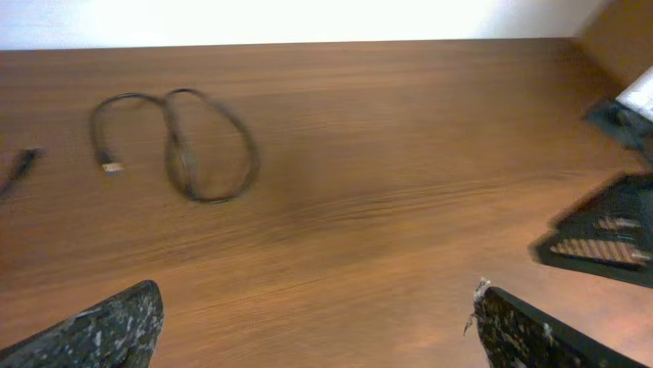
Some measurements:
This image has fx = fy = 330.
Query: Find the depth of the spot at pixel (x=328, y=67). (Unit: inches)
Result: Approximately 25.9 in
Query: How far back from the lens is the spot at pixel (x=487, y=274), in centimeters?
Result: Approximately 46.3 cm
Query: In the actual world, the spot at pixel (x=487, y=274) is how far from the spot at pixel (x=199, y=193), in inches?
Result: Approximately 16.4 in
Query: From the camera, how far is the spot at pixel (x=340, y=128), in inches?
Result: Approximately 22.5 in
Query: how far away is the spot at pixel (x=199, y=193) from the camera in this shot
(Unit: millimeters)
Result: Approximately 453 mm
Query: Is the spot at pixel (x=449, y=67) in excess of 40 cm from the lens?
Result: Yes
